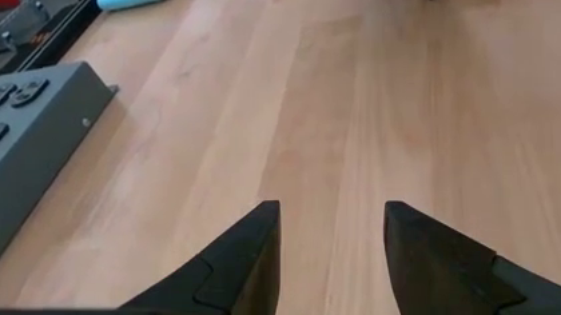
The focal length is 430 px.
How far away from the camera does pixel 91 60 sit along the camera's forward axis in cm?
45.7

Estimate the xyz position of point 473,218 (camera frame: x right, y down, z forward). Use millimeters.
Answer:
(83, 26, 182)

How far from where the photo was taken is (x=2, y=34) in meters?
3.65

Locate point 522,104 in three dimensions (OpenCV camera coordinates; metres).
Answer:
(0.122, -0.027, 0.210)

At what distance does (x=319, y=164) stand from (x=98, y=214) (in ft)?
0.49

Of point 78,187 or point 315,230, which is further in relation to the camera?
point 78,187

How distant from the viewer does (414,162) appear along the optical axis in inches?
8.40

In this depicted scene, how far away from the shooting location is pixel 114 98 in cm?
38.2

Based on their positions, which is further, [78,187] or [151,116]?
[151,116]

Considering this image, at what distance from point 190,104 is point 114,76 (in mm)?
125

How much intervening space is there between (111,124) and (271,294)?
299mm

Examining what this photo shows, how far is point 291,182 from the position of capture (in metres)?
0.24

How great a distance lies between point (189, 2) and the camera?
0.47m

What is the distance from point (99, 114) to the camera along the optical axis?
368 mm

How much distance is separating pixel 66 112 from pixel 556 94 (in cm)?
33.0

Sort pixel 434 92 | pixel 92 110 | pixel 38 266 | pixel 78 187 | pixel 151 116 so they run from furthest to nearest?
pixel 92 110, pixel 151 116, pixel 78 187, pixel 38 266, pixel 434 92

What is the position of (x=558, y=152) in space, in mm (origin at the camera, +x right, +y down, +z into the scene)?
(124, -2, 185)

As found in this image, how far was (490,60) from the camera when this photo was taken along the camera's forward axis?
0.782 ft

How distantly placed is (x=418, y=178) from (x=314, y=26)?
0.18 metres

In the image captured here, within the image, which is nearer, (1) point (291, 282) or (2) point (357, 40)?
(1) point (291, 282)

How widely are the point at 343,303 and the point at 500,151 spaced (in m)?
0.10

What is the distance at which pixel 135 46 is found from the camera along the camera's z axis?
1.438 ft

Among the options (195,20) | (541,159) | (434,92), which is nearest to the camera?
(541,159)
